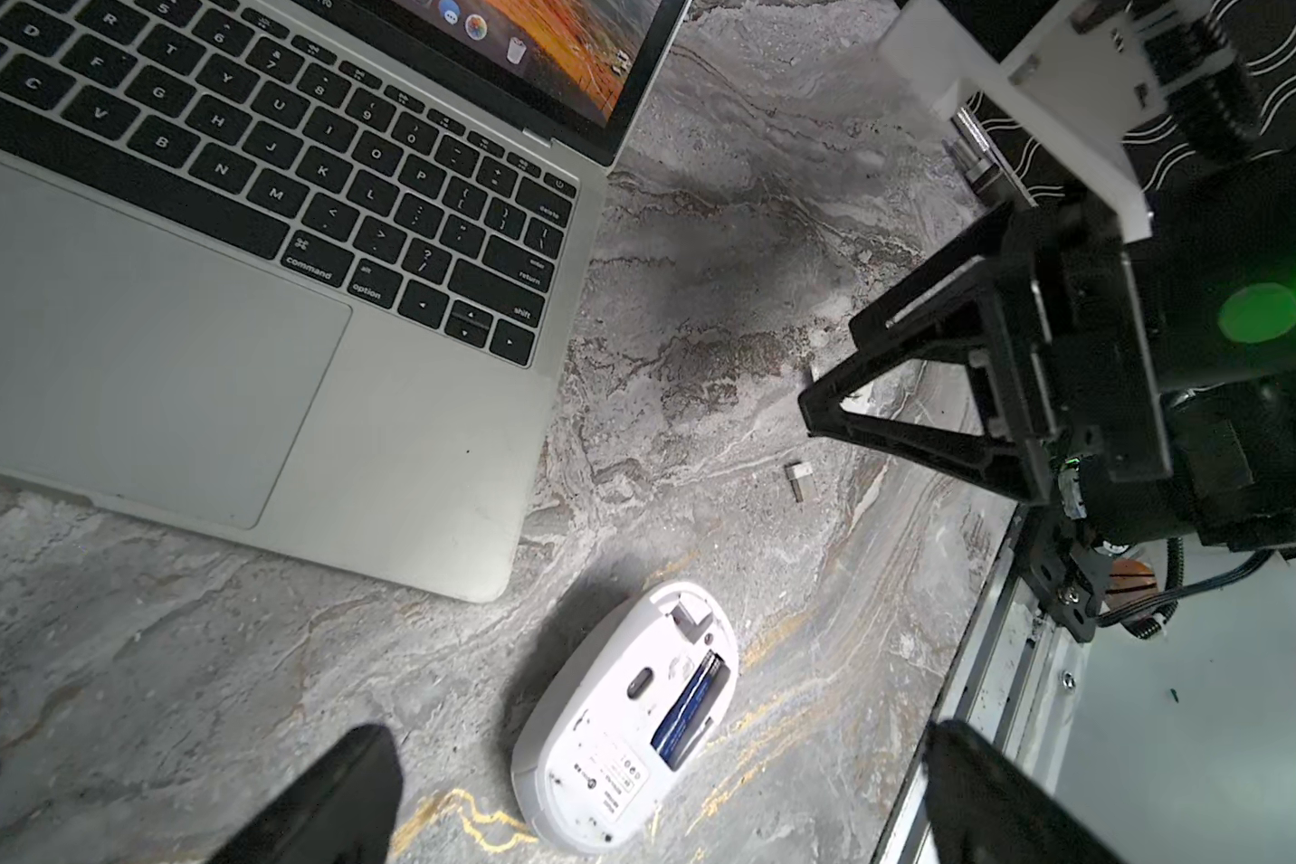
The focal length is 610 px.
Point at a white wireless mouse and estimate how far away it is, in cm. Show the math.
Position in the image: (636, 701)
Edge pixels: (563, 666), (688, 765)
Apparent span = sqrt((688 - 563)^2 + (765 - 666)^2) = 159 px
Actual span ≈ 5.9 cm
Depth = focal length * actual span / apparent span = 610 * 5.9 / 159 = 22.6 cm
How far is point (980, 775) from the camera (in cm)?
8.4
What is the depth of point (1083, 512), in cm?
43.4
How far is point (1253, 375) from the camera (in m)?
0.166
